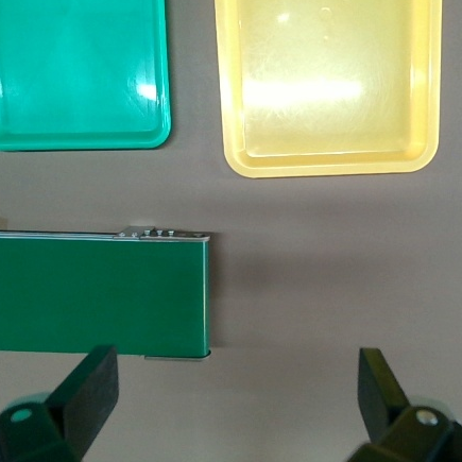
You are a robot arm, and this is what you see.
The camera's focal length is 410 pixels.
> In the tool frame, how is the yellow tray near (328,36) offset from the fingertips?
right by 8.8cm, up by 23.2cm, forward by 37.3cm
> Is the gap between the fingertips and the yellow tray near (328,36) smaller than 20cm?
no
